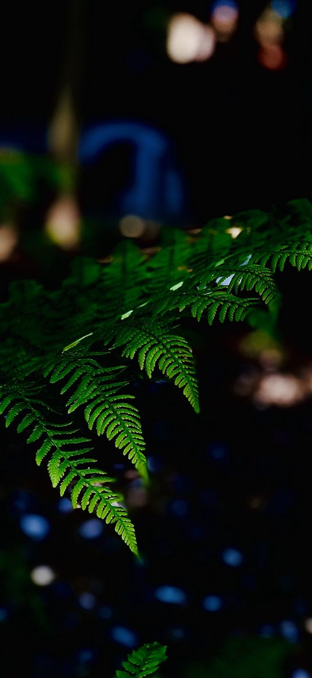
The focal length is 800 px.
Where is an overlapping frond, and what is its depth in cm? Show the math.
Position in the image: (101, 400)
Opposite edges: (63, 352), (146, 464)
Apparent size = sqrt((146 - 63)^2 + (464 - 352)^2) = 139 px
Actual size ≈ 10.0 cm
Depth = focal length * actual size / apparent size = 800 * 10.0 / 139 = 57.6 cm
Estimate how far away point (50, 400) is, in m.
0.596
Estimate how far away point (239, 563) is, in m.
0.704
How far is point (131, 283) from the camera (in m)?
0.657
